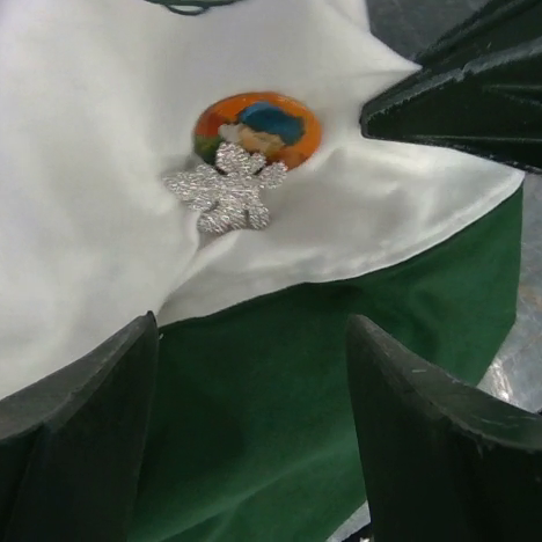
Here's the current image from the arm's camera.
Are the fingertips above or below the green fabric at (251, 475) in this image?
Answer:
above
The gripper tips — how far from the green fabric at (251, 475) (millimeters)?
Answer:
63 millimeters
